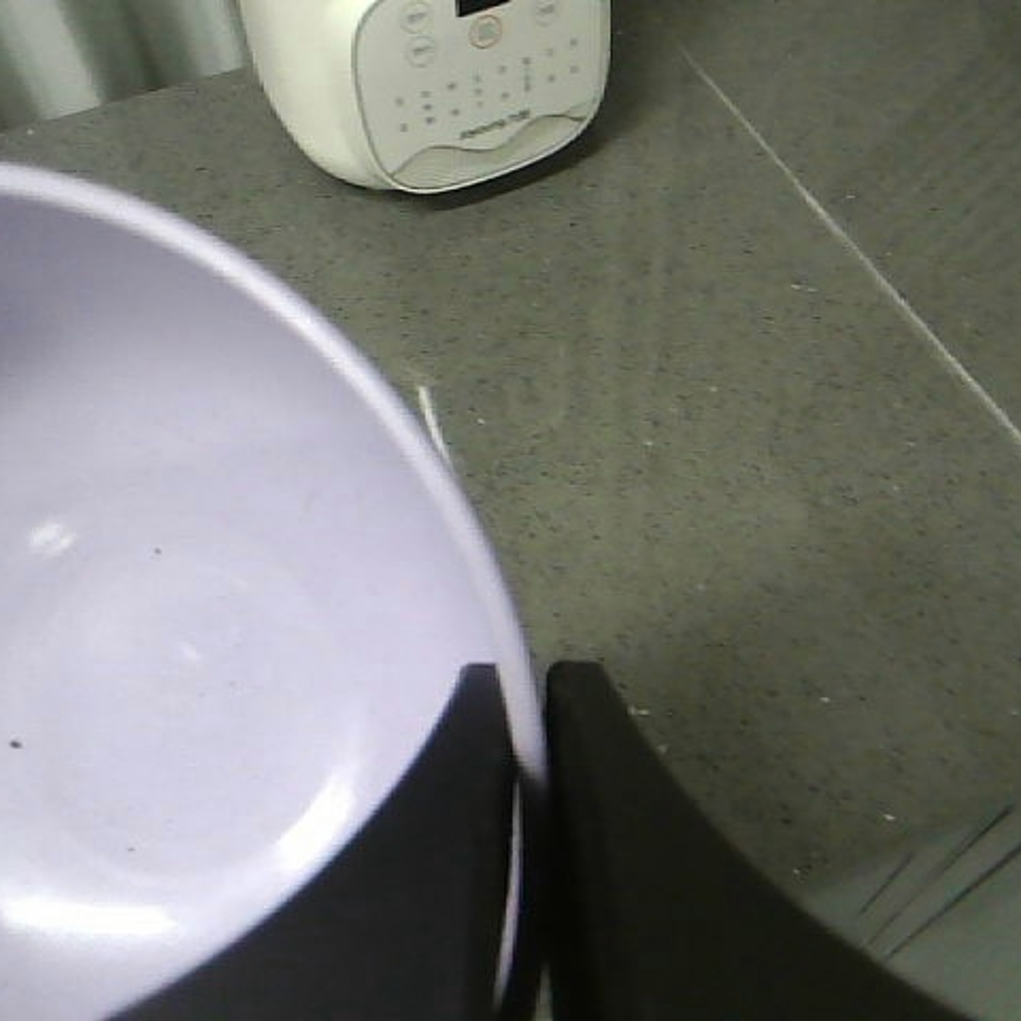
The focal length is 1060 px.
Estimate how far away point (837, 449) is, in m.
0.564
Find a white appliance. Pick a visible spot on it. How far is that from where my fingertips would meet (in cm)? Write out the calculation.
Where the fingertips would meet: pixel (536, 743), depth ≈ 12.0 cm
White appliance: pixel (400, 94), depth ≈ 60.3 cm
Ahead = object depth − fingertip depth = 60.3 − 12.0 = 48.3 cm
Right of the fingertips ≈ -7.6 cm
Down from the fingertips ≈ -24.9 cm
Distance = √(ahead² + right² + down²) = √(48.3² + (-7.6)² + (-24.9)²) = 54.9 cm
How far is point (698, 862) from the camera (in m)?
0.079
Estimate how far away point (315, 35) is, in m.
0.564
